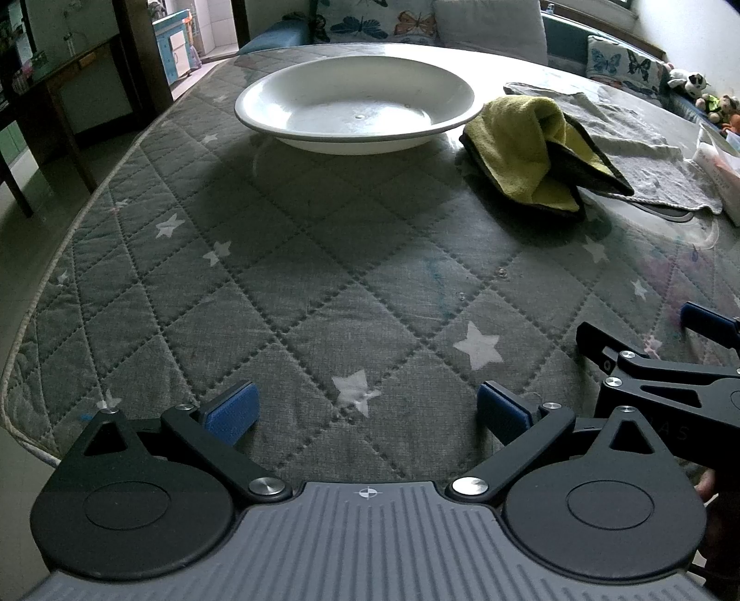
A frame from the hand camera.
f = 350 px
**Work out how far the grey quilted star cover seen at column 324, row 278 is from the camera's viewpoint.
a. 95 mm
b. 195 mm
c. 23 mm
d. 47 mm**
b

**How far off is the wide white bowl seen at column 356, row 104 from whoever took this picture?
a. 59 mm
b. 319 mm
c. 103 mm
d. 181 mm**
b

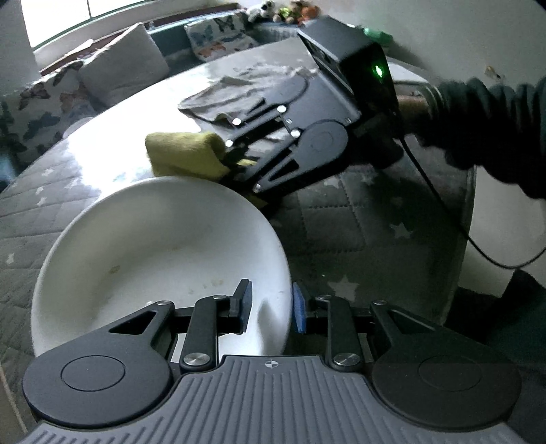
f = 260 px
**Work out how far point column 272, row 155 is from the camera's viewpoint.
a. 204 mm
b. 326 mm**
a

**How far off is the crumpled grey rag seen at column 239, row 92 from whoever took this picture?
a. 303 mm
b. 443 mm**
b

